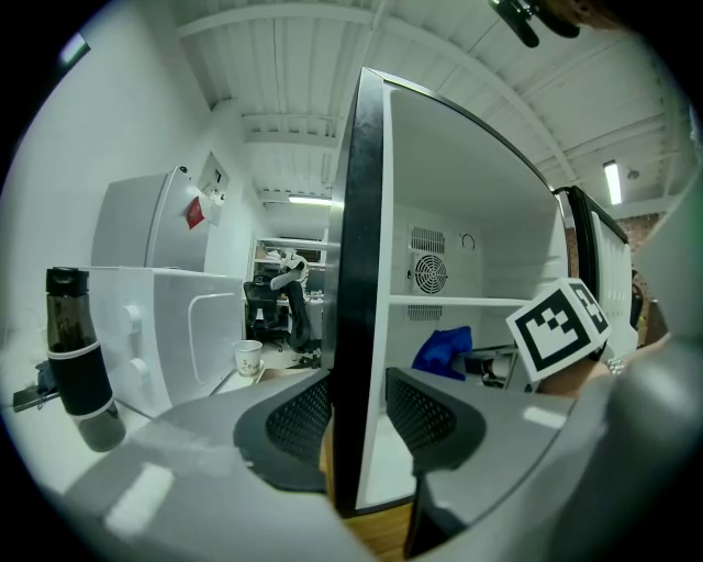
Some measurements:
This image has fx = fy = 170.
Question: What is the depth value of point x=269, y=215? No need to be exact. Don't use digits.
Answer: three hundred forty-four centimetres

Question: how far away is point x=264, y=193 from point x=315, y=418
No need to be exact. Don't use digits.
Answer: four hundred seven centimetres

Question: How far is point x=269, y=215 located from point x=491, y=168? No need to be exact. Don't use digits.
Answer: four hundred twenty-three centimetres

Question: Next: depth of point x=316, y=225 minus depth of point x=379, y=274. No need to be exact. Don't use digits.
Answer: three hundred fifty-five centimetres

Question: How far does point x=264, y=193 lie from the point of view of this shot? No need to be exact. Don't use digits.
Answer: three hundred centimetres

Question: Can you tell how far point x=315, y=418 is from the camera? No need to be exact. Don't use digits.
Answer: seven centimetres

